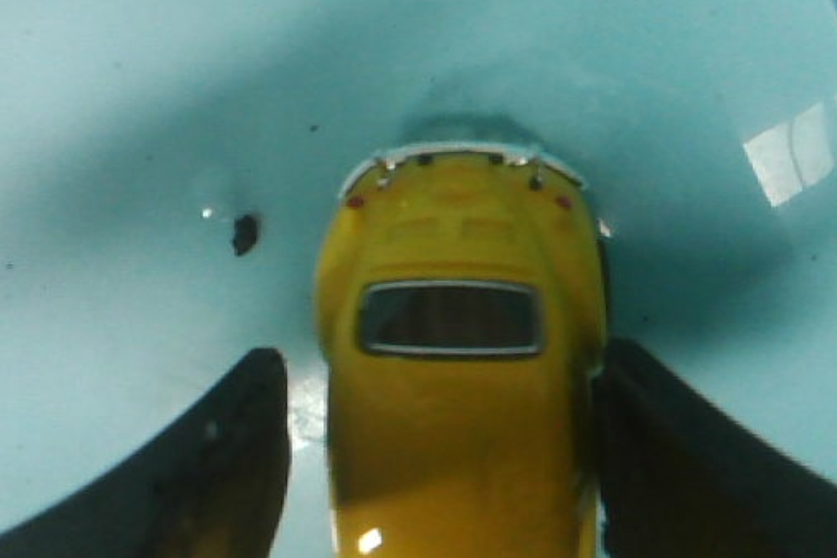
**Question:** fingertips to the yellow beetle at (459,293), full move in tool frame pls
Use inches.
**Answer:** Head 0.1 inches to the right, 0.9 inches up and 0.0 inches forward.

